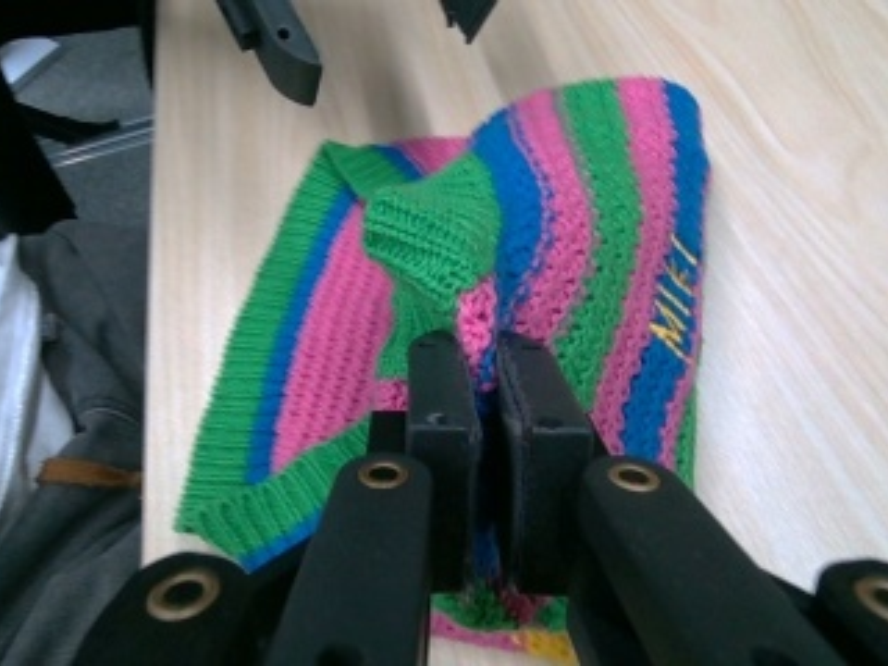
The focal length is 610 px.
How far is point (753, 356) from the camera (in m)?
0.171
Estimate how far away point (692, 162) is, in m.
0.167
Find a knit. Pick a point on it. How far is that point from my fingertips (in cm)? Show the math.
Where the fingertips would meet: at (460, 368), depth ≈ 11.2 cm
Knit: at (523, 228), depth ≈ 14.3 cm
Ahead = object depth - fingertip depth = 14.3 - 11.2 = 3.1 cm
Right of the fingertips ≈ 1.7 cm
Down from the fingertips ≈ -3.1 cm
Total distance = √(ahead² + right² + down²) = √(3.1² + 1.7² + (-3.1)²) = 4.7 cm
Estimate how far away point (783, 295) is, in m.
0.178
